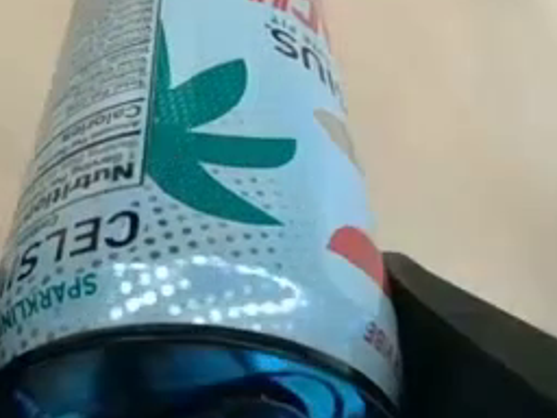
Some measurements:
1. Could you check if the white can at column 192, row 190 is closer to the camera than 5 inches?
yes
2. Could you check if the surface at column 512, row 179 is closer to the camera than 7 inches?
no
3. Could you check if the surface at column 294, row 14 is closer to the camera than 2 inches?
no
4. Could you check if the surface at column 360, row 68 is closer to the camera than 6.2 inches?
no
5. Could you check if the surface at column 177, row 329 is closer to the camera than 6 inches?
yes
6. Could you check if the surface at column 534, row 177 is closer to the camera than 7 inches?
no
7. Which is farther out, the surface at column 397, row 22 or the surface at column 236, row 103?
the surface at column 397, row 22
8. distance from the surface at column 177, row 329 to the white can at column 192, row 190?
0.7 inches
